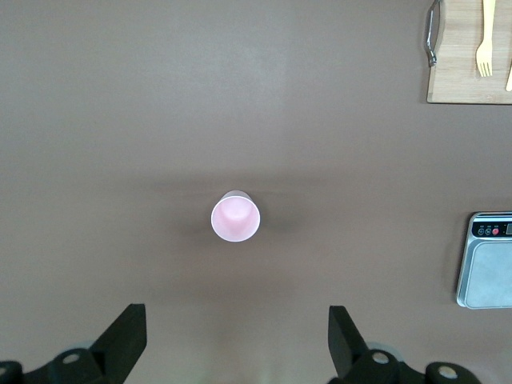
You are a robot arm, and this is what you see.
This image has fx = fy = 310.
Prompt: How much more forward travel do the fingers need to be level with the pink cup at (x=235, y=215)? In centimeters, please. Roughly is fine.
Response: 39 cm

Prompt: Is the gripper more to the left than the pink cup at (x=235, y=215) is?
Response: no

